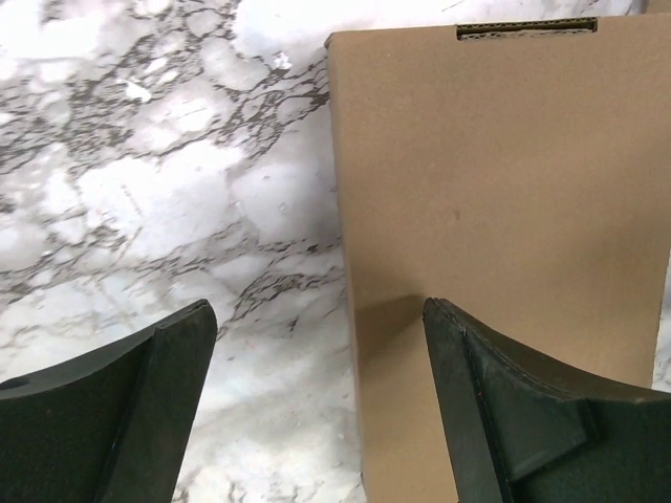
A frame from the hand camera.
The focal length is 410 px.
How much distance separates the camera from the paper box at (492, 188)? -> 147 mm
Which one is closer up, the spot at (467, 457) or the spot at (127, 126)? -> the spot at (467, 457)
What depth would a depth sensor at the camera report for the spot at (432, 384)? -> 167 mm
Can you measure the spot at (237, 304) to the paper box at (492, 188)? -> 114 mm
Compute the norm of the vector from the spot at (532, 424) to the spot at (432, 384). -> 100 mm
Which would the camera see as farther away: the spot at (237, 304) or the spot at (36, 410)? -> the spot at (237, 304)
